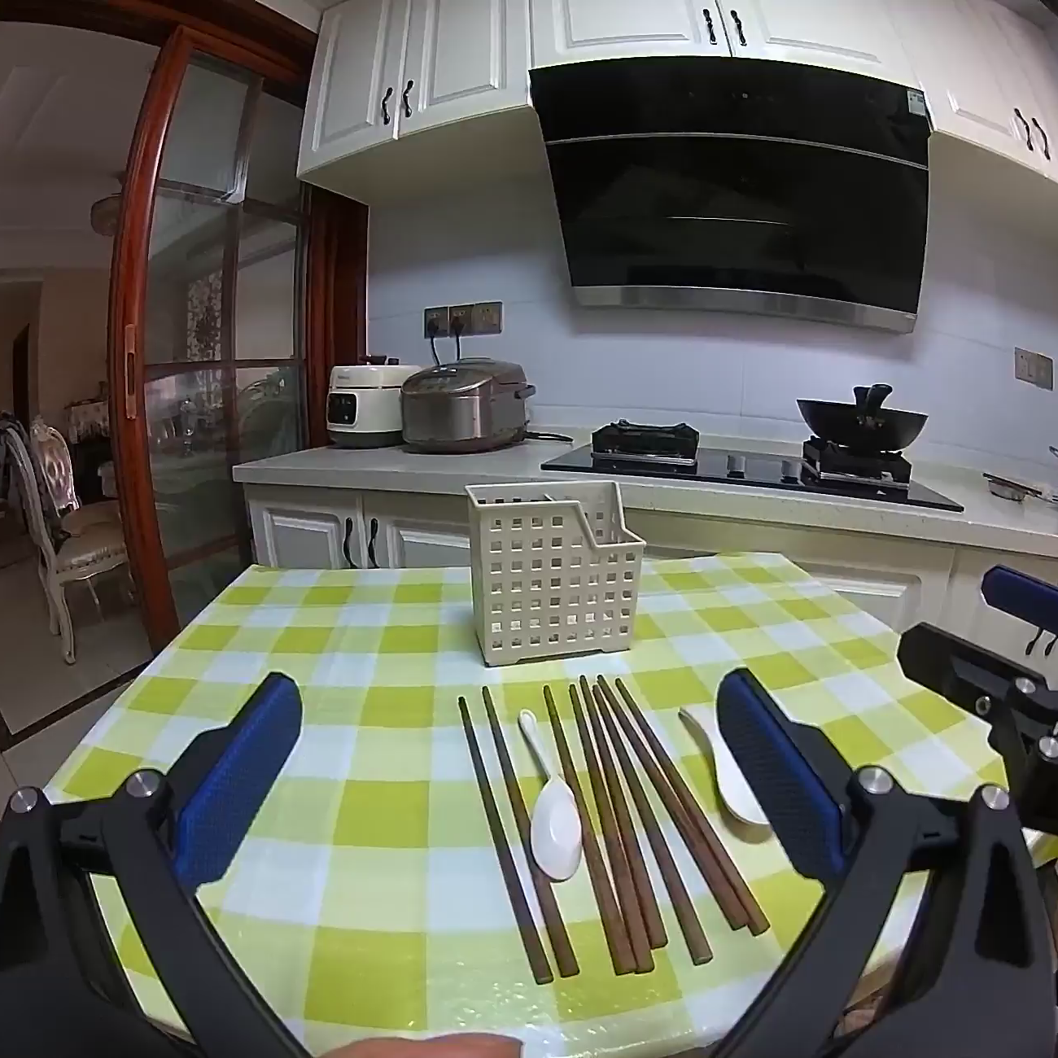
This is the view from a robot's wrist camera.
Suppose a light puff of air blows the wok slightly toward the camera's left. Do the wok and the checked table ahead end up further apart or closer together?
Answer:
Closer together
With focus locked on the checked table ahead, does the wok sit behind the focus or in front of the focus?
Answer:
Behind the focus
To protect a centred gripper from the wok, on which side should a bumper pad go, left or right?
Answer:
Right
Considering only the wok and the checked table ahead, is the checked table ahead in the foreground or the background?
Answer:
The foreground
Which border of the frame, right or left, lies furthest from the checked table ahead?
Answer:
Right
